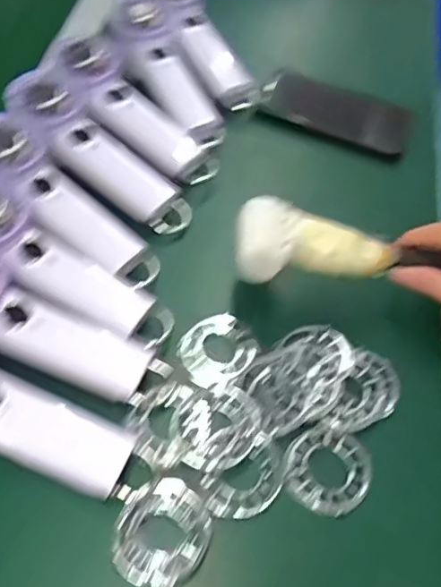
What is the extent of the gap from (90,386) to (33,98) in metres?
0.27

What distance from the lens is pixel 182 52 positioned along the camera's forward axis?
0.61 meters

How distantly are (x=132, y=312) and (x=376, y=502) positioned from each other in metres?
0.47

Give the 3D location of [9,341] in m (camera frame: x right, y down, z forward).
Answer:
(-0.148, 0.034, 0.399)

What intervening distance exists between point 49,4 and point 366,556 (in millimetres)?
1225

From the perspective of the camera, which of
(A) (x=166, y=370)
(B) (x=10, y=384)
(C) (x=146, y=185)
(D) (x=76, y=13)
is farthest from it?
(D) (x=76, y=13)

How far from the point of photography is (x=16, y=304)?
41.5 centimetres

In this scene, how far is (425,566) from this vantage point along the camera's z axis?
0.70 meters

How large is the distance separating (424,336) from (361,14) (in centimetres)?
53.7

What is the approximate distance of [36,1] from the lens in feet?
4.03

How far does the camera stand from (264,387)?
1.384 ft

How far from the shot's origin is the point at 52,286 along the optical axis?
0.43m

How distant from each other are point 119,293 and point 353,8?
0.70 meters

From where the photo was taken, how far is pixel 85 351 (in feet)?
1.35

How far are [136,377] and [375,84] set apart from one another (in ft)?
2.68

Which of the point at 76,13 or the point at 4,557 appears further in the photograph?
the point at 76,13

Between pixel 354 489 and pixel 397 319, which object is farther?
pixel 397 319

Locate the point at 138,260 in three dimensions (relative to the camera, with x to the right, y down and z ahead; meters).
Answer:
(-0.068, -0.027, 0.472)

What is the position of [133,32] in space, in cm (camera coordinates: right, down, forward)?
(-9.1, -27.0, 59.7)

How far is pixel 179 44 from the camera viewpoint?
61.3 cm

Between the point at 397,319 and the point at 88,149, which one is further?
the point at 397,319

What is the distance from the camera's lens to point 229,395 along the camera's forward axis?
41.1 centimetres

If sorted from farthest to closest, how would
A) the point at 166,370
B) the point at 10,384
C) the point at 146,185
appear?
the point at 146,185, the point at 166,370, the point at 10,384
